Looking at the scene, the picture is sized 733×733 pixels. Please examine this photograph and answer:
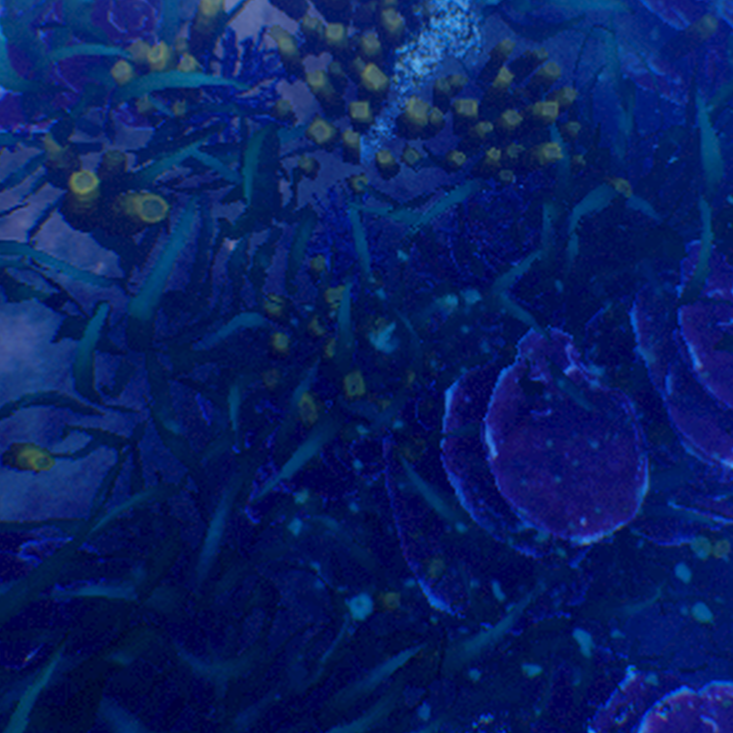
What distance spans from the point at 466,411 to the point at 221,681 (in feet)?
5.55

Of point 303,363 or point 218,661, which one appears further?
point 303,363

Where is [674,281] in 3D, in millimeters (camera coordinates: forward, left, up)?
(4807, -1948, 540)

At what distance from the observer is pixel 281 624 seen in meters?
4.53

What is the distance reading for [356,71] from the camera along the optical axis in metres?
4.63

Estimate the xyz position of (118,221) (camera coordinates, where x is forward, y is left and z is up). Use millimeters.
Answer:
(4530, 1325, 829)

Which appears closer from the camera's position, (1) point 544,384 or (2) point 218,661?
(2) point 218,661

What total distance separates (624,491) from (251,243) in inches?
101

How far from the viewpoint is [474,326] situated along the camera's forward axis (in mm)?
4720

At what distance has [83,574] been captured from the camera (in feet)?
13.5

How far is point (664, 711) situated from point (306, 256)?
316cm

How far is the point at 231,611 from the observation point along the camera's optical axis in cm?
435

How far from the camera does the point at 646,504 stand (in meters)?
4.52

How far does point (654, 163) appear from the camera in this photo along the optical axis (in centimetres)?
460

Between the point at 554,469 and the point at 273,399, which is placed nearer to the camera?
the point at 554,469

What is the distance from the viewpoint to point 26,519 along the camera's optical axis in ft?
14.0

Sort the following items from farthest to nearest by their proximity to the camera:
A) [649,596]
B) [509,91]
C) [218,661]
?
[649,596] > [509,91] > [218,661]

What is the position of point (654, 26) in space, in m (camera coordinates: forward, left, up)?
(5.25, -2.08, 2.45)

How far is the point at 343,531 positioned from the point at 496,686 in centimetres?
126

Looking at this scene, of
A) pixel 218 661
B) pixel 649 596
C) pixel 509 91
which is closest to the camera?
pixel 218 661

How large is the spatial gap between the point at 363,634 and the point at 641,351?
2.12m

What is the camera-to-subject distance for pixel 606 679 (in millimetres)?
4769

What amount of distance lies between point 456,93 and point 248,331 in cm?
186
